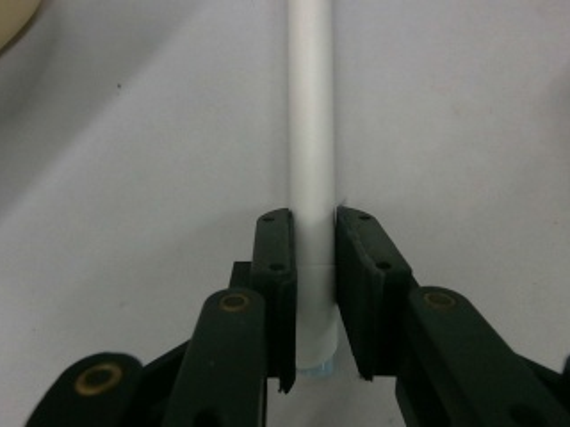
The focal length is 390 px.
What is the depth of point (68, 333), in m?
0.110
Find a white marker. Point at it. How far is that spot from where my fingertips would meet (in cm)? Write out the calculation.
Where the fingertips would meet: at (314, 239), depth ≈ 11.4 cm
White marker: at (309, 134), depth ≈ 9.2 cm
Ahead = object depth - fingertip depth = 9.2 - 11.4 = -2.2 cm
Right of the fingertips ≈ -0.3 cm
Down from the fingertips ≈ -2.6 cm
Straight-line distance = sqrt(ahead^2 + right^2 + down^2) = sqrt((-2.2)^2 + (-0.3)^2 + (-2.6)^2) = 3.4 cm
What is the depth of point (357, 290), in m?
0.076
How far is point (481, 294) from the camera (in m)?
0.112
